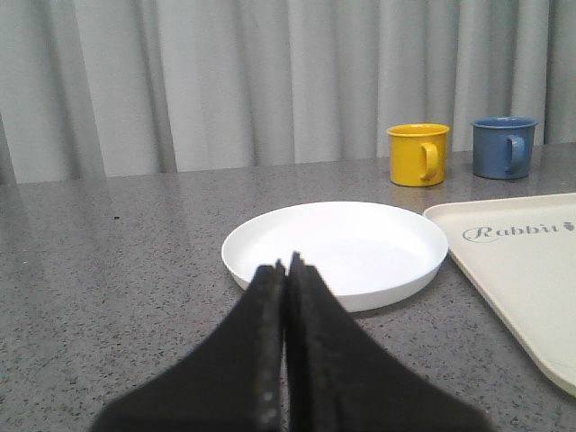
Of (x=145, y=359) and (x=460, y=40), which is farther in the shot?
(x=460, y=40)

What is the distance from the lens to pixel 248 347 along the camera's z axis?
76 mm

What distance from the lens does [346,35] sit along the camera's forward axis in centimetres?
67.3

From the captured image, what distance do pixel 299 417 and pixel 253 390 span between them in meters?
0.025

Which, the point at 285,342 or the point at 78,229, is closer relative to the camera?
the point at 285,342

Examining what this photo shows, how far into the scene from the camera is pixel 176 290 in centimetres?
34.9

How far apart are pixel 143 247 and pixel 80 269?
60mm

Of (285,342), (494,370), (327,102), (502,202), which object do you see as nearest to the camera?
(285,342)

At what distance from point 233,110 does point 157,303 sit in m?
0.422

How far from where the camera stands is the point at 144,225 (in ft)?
1.630

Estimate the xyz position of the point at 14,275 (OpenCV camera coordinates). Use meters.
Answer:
(-0.245, 0.071, 0.398)

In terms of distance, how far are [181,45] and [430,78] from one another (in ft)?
1.267

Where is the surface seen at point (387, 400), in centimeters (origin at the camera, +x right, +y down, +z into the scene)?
(1.4, 2.8, 6.2)

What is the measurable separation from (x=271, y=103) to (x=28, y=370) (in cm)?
52.1

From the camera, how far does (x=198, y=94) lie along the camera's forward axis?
2.251 ft

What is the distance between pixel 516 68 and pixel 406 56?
16.6cm

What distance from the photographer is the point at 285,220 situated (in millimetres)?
444

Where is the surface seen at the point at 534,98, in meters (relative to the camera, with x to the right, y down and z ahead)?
(0.369, -0.147, 0.670)

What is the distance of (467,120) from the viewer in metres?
0.691

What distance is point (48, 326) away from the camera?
0.314 metres

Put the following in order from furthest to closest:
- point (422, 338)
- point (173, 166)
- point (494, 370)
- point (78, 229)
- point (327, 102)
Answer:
point (173, 166)
point (327, 102)
point (78, 229)
point (422, 338)
point (494, 370)

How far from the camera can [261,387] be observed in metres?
0.063

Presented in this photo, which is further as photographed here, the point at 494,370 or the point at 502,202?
the point at 502,202
